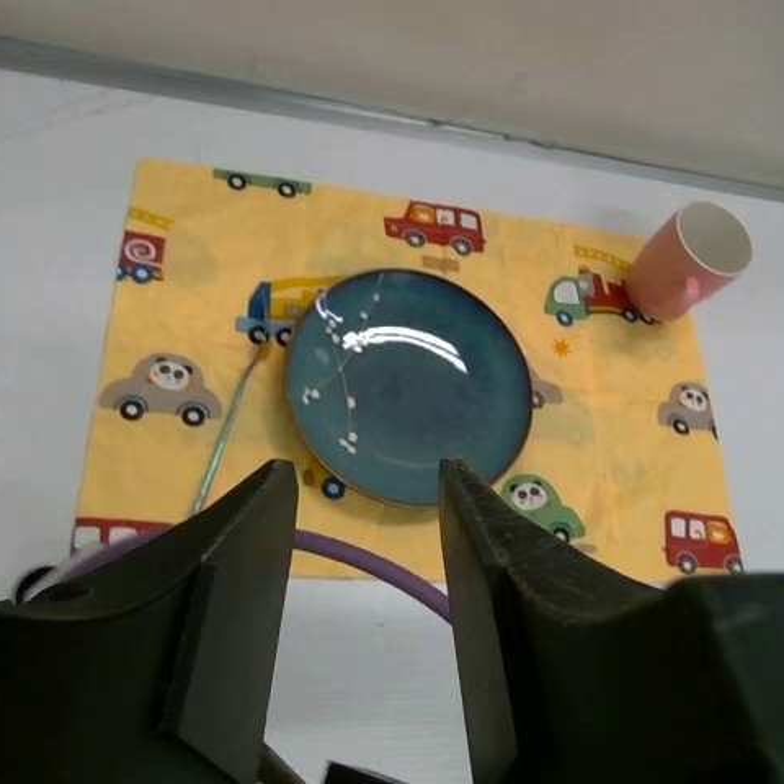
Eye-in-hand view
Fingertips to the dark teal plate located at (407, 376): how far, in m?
0.404 metres
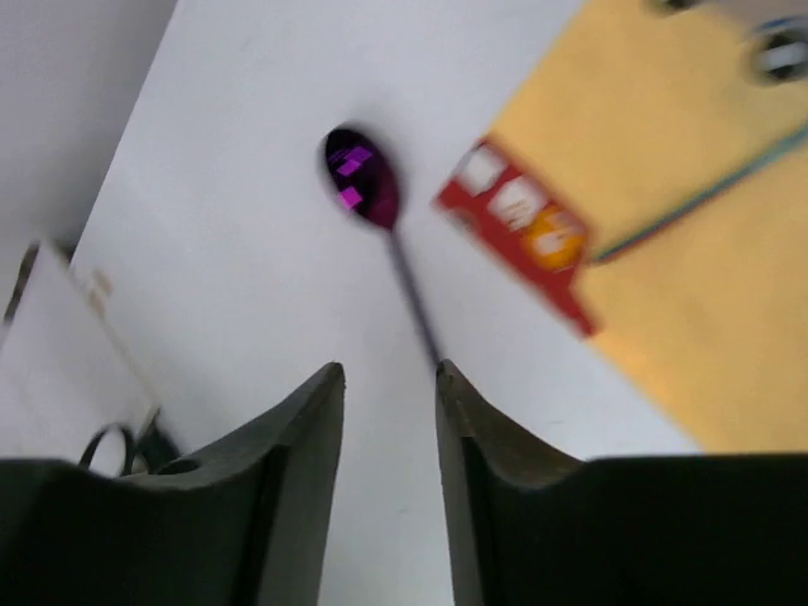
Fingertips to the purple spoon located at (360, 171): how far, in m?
0.126 metres
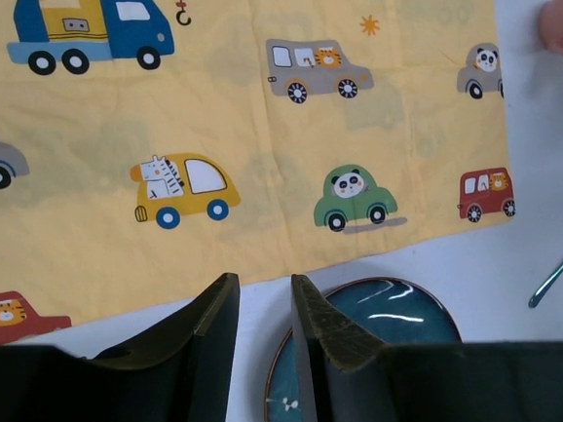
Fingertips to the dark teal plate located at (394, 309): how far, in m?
0.249 metres
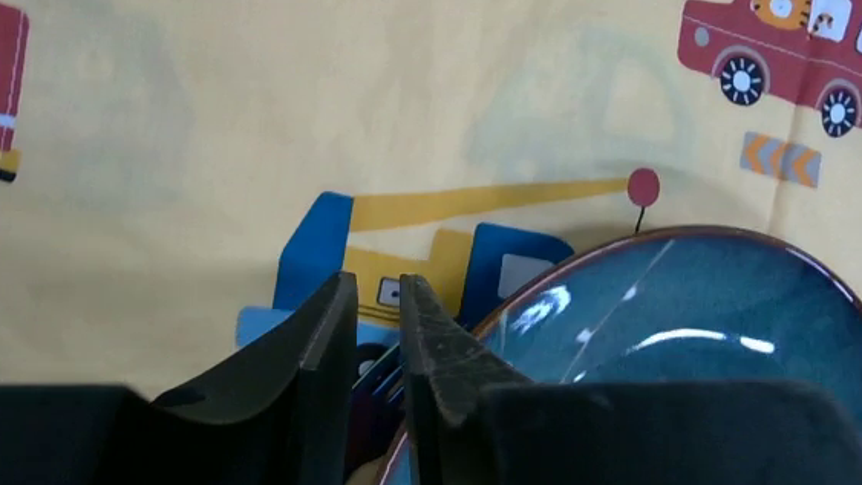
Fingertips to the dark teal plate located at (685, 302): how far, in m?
0.114 metres
